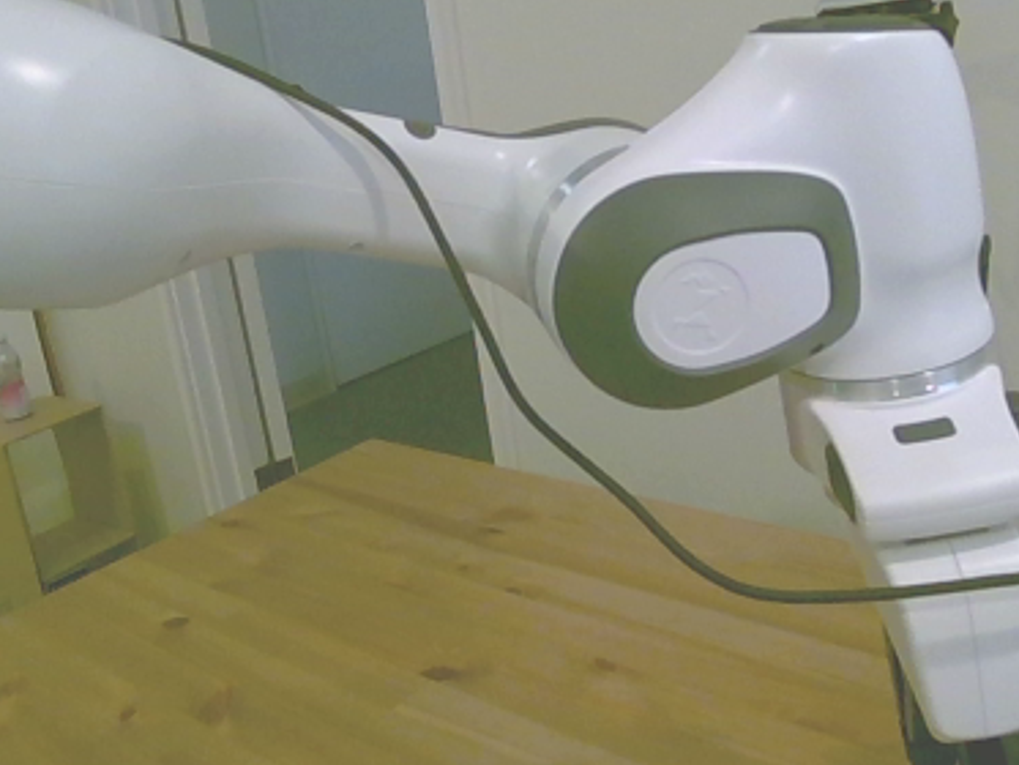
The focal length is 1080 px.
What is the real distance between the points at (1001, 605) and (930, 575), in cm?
2.5
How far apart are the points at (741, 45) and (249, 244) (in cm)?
20.7
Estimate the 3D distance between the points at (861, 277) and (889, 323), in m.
0.023
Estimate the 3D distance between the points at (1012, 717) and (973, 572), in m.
0.054
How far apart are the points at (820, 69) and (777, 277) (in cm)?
7.4
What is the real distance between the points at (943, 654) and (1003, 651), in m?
0.020
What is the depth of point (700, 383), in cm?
37.4
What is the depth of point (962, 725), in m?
0.377
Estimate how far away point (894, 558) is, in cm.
37.7
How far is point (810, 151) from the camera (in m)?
0.375
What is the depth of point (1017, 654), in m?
0.369
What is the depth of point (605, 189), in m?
0.373
